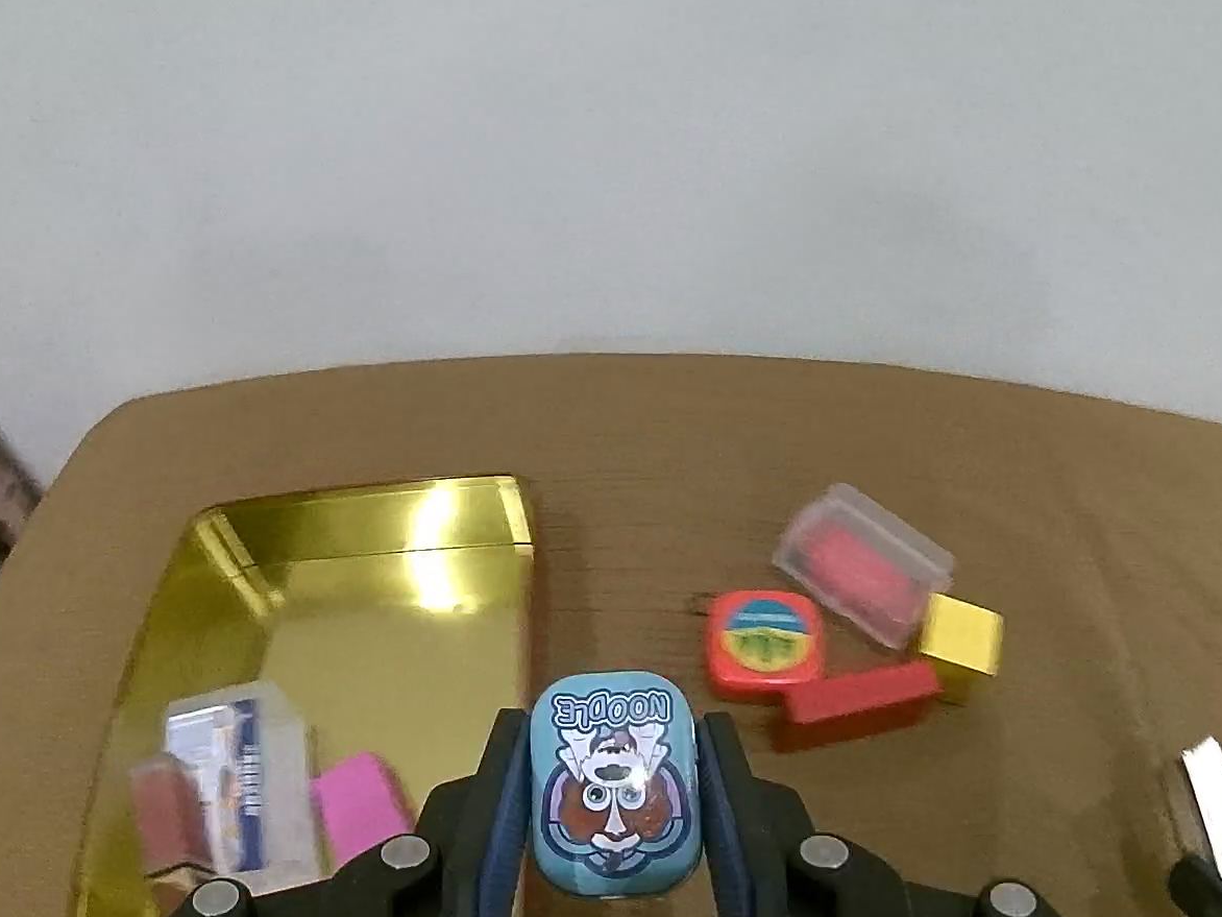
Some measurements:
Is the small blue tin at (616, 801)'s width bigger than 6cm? no
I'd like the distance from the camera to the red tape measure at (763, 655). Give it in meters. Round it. 0.25m
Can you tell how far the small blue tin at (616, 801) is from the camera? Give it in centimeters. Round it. 10cm
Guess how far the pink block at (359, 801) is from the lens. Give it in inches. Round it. 8in
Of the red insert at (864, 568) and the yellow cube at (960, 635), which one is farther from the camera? the red insert
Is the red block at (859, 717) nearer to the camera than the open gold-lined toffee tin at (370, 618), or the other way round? the red block
